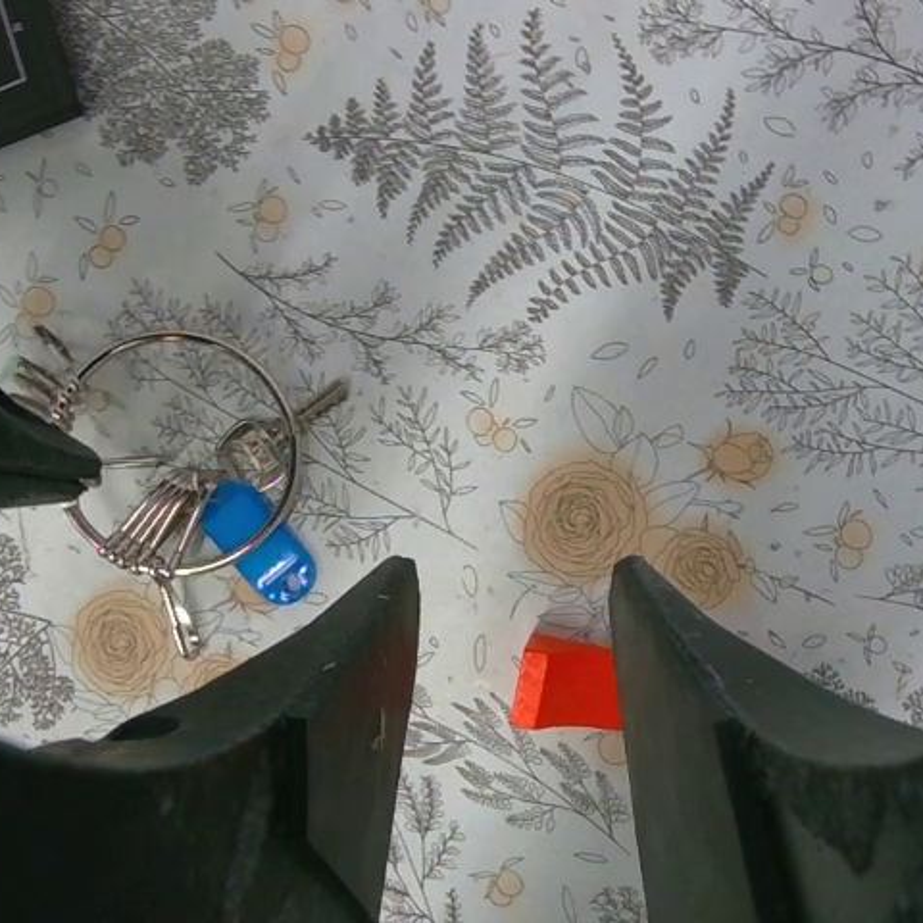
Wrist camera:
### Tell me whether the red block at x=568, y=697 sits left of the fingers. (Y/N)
N

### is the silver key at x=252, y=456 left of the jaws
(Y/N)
Y

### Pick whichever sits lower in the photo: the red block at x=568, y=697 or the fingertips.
In the photo, the red block at x=568, y=697 appears lower than the fingertips.

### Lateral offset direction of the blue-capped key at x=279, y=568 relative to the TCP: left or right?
Left, judging by the image.

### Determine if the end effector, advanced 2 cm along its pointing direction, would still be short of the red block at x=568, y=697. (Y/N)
Y

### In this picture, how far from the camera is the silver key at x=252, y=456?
Estimated at 29.4 cm.

